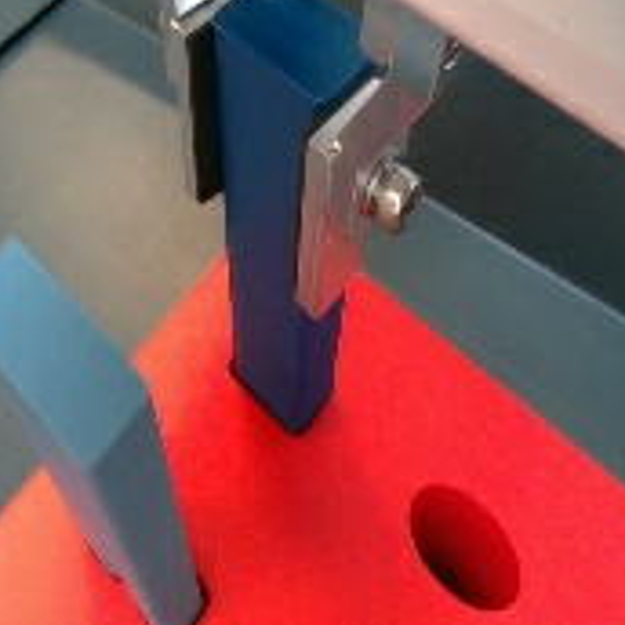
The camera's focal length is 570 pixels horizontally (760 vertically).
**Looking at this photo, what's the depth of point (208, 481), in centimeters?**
~19 cm.

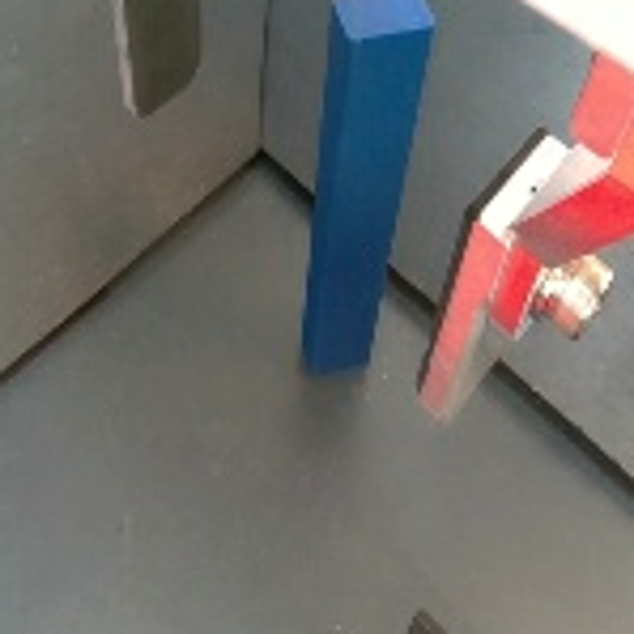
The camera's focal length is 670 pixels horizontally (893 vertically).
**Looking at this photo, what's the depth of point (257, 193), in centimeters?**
~40 cm.

